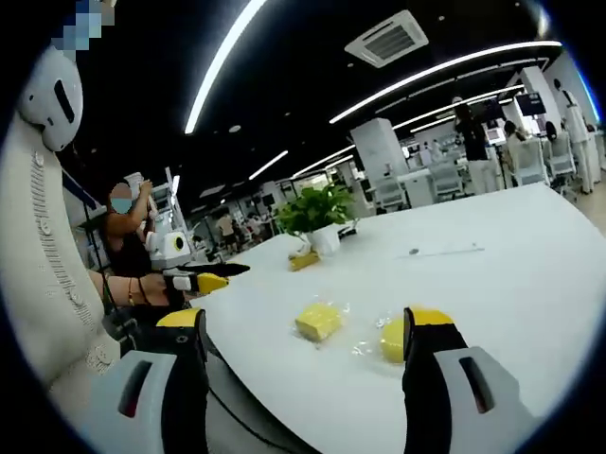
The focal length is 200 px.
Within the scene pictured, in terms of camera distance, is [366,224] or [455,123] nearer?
[366,224]

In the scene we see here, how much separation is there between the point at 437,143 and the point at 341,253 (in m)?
5.838

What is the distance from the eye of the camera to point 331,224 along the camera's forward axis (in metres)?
0.928

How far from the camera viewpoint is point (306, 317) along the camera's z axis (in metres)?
0.418

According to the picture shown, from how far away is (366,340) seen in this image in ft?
1.059

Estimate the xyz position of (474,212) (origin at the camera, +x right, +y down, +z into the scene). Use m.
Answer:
(0.720, -0.048, 0.616)

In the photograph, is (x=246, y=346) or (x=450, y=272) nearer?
(x=450, y=272)

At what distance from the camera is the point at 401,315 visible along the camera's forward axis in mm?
348

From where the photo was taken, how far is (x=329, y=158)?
547.9cm

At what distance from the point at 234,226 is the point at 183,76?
4489 mm

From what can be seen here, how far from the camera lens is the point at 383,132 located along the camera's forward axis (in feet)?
16.166

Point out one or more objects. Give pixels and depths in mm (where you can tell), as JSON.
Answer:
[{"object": "seated person", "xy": [122, 246]}, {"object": "round block", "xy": [391, 338], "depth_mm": 262}, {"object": "square block", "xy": [319, 322], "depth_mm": 385}]

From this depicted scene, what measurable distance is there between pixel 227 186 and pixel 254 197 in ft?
2.773

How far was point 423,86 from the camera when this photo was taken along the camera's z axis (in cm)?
351.7

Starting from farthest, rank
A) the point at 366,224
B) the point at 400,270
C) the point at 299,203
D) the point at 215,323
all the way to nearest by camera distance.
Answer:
the point at 366,224 → the point at 299,203 → the point at 215,323 → the point at 400,270

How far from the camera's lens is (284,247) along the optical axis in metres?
1.483

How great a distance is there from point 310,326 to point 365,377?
174mm

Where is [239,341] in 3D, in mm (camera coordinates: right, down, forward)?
(-178, 323, 456)
